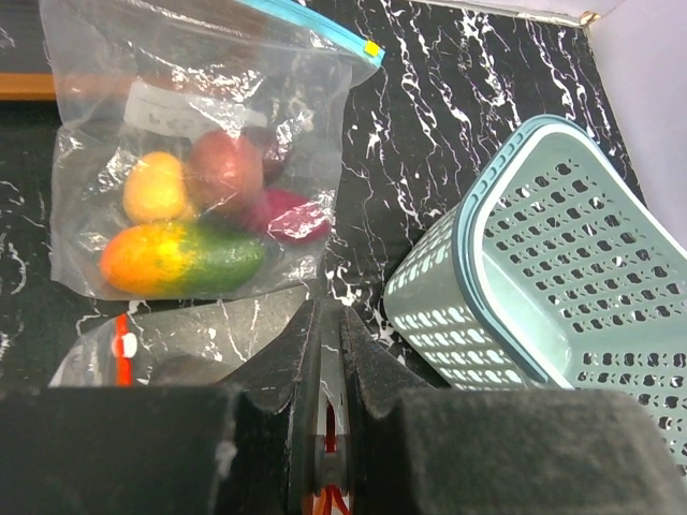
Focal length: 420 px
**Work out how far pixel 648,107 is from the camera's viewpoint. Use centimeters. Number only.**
67.1

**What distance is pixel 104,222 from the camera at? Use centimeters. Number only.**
29.3

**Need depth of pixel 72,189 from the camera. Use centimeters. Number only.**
28.0

